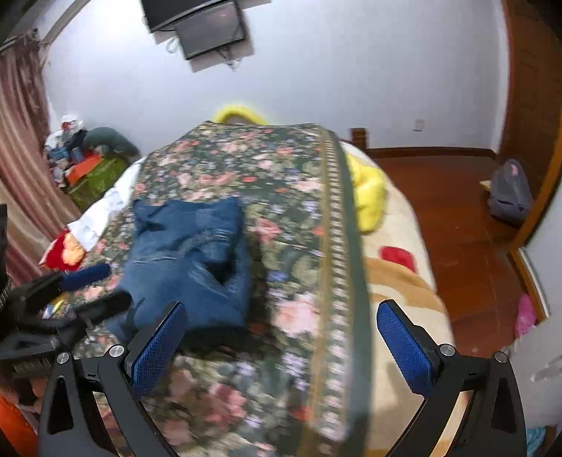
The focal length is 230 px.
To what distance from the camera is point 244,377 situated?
21.8cm

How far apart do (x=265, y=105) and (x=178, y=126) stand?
655mm

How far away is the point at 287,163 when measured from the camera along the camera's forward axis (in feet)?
1.702

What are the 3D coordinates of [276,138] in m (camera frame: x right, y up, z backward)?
(-0.013, 0.269, -0.635)

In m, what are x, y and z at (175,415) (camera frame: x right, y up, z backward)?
(-0.127, -0.224, -0.179)

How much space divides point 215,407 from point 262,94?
1.502 metres

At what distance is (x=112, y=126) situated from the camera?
132.1 centimetres

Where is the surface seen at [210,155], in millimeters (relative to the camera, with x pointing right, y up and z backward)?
(-227, 236, -680)

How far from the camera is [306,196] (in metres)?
0.425

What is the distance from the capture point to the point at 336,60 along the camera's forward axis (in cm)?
106.0

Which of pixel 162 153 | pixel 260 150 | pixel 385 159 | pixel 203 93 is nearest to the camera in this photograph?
pixel 260 150

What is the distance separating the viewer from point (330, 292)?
26.5cm

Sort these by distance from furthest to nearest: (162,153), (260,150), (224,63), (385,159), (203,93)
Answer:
(385,159) > (203,93) > (224,63) > (162,153) > (260,150)

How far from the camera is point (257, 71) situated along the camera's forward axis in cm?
114.3

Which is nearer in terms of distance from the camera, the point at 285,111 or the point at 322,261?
the point at 322,261

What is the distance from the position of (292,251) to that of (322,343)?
143 millimetres

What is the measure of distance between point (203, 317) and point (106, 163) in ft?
5.821

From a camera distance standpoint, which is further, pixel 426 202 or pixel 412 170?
pixel 412 170

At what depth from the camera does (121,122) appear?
51.68 inches

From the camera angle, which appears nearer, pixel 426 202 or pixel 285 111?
pixel 426 202

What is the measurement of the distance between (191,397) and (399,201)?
0.557 meters

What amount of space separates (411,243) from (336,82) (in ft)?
3.978

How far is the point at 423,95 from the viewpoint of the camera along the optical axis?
3.692ft
